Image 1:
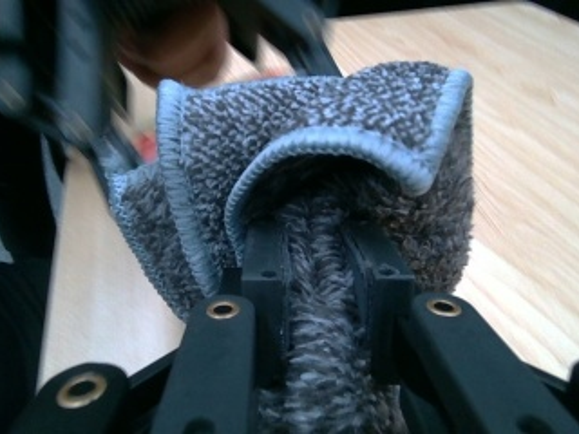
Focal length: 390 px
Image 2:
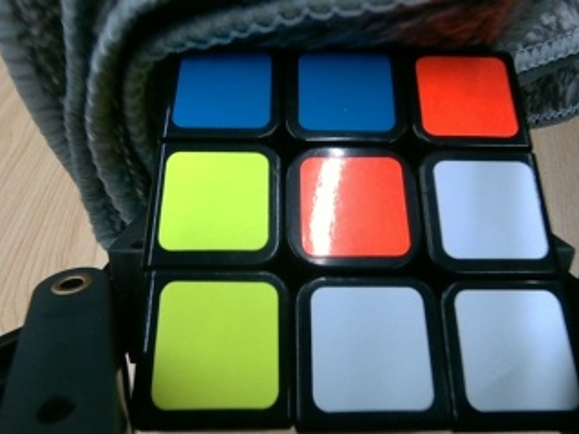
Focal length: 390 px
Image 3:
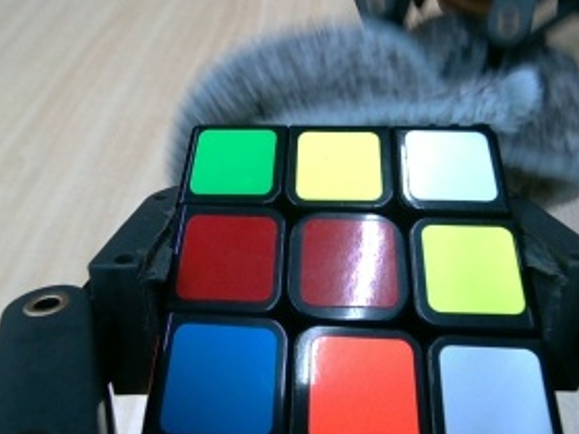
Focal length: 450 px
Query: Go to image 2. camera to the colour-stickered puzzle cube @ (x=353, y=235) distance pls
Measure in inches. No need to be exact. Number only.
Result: 3
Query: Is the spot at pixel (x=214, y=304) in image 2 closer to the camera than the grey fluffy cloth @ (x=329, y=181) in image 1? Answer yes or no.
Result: Yes
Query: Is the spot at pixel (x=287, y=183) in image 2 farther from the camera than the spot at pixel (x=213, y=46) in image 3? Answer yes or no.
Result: No
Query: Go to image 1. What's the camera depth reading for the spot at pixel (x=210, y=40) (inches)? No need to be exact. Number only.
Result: 6
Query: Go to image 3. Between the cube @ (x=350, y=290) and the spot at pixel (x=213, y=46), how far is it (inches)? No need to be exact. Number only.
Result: 12
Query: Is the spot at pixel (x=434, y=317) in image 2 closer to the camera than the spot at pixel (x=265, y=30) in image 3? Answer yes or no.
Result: Yes
